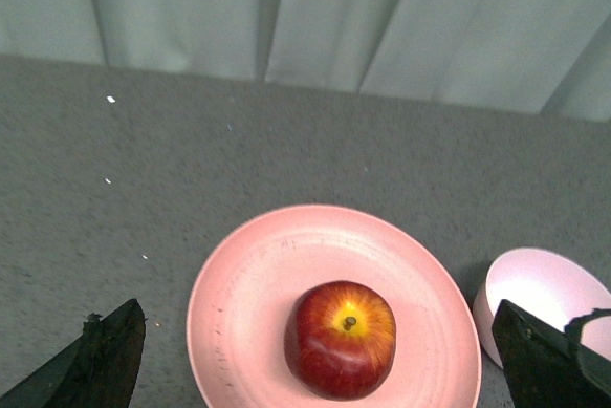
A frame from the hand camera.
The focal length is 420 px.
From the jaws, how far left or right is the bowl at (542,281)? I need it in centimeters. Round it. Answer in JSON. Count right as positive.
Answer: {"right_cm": 24}
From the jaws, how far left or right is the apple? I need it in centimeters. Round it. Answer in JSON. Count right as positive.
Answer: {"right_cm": 3}
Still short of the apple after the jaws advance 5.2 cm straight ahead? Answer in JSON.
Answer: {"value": true}
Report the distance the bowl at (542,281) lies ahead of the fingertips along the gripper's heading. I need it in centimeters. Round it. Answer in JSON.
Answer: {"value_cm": 24}
